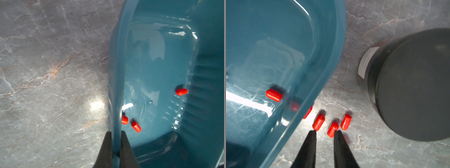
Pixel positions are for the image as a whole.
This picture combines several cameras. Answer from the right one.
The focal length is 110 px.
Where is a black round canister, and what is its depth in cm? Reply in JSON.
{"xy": [426, 85], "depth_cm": 6.7}
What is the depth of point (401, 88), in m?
0.068
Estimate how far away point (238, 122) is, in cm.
13.7
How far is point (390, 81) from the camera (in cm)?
6.8
